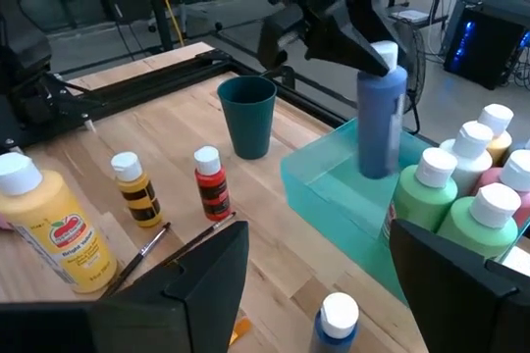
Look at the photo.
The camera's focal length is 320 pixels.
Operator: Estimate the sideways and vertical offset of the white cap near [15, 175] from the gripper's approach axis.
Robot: To center the white cap near [15, 175] on the tool axis, the gripper moves 221 mm to the left and 26 mm down.
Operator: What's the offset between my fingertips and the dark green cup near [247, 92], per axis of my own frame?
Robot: Shift 83 mm to the left, 6 mm up and 399 mm forward.
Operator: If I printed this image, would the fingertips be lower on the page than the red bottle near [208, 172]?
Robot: Yes.
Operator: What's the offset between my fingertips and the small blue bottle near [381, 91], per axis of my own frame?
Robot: Shift 72 mm to the right, 25 mm up and 220 mm forward.
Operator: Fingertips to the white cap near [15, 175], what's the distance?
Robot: Looks like 256 mm.
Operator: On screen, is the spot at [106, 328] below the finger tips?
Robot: Yes.
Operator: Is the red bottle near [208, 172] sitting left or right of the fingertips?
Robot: It's left for the red bottle near [208, 172].
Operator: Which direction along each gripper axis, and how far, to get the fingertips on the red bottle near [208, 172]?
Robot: Using the gripper's own axes, the move from the fingertips to the red bottle near [208, 172] is 108 mm to the left, 64 mm down and 237 mm forward.
